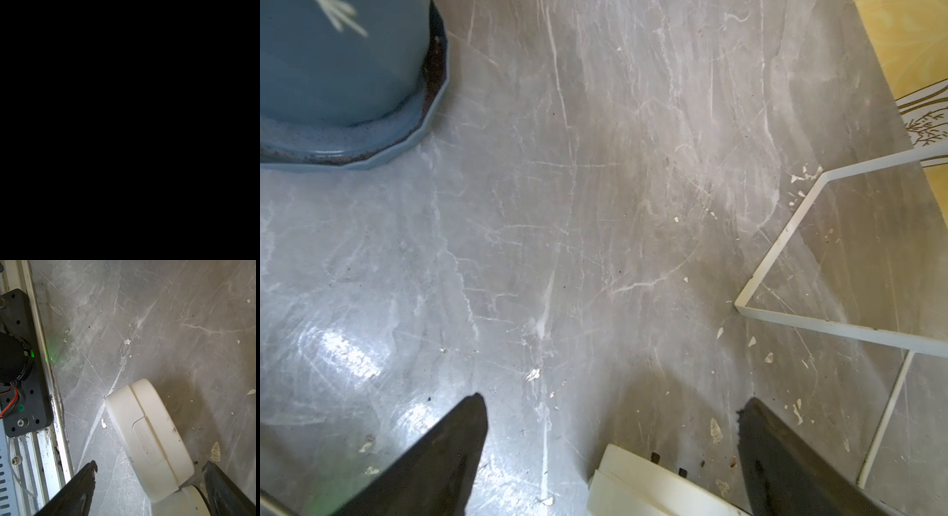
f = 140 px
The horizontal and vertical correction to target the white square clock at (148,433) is 0.0cm to the right and 0.7cm up.
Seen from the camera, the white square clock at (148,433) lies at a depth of 11.5cm.
